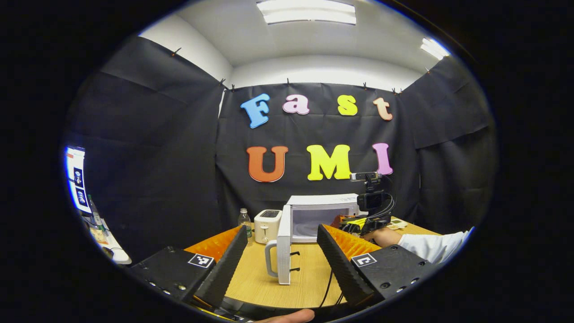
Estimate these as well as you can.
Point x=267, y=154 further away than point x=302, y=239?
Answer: yes
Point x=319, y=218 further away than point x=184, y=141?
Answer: no
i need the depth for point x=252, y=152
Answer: In this image, the depth of point x=252, y=152 is roughly 1.047 m.
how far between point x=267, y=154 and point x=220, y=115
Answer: A string stretched from point x=267, y=154 to point x=220, y=115 would measure 0.549 m.
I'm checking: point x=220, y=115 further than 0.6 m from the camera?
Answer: yes
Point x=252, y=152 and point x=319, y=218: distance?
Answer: The 3D distance between point x=252, y=152 and point x=319, y=218 comes to 0.695 m.
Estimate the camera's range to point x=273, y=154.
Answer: Point x=273, y=154 has a depth from the camera of 1.055 m.
